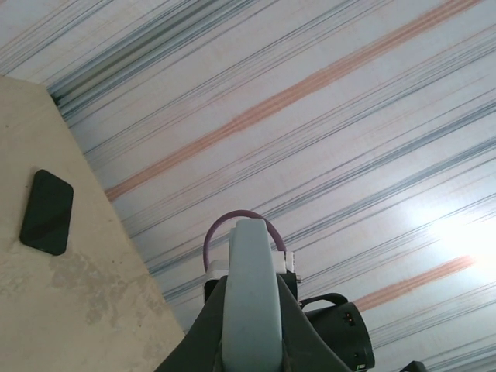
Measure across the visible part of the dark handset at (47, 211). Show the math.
Real size ≈ 7.3 cm
Endpoints: (26, 207), (70, 217)
Size in pixels = √((70 - 26)² + (217 - 207)²) = 45 px
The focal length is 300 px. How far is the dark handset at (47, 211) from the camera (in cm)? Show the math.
Distance from the camera = focal length · real size / size in pixels = 300 · 7.3 / 45 = 48.7 cm
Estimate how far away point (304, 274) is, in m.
0.739
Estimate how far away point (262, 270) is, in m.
0.079
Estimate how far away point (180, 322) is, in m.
0.784
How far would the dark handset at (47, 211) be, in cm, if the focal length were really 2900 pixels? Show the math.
Distance from the camera = focal length · real size / size in pixels = 2900 · 7.3 / 45 = 470.4 cm
